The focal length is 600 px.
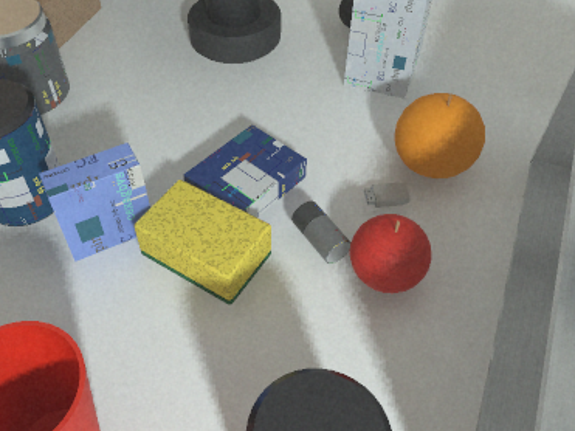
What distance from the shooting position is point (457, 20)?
73.0 centimetres

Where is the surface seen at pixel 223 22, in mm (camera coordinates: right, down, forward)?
(-70, -211, 652)

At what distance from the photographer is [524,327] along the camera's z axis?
46.1cm

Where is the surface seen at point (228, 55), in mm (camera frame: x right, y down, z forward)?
(-65, -177, 657)

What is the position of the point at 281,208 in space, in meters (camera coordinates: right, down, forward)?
(-0.006, -0.006, 0.540)

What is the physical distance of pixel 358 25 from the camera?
589 mm

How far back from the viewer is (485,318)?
0.476 metres

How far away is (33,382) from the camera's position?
1.263ft

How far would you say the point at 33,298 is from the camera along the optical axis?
1.554 feet

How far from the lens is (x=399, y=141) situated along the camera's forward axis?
1.778ft

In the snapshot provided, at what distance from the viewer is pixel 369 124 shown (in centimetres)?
61.1

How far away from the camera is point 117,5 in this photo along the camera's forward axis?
744 mm
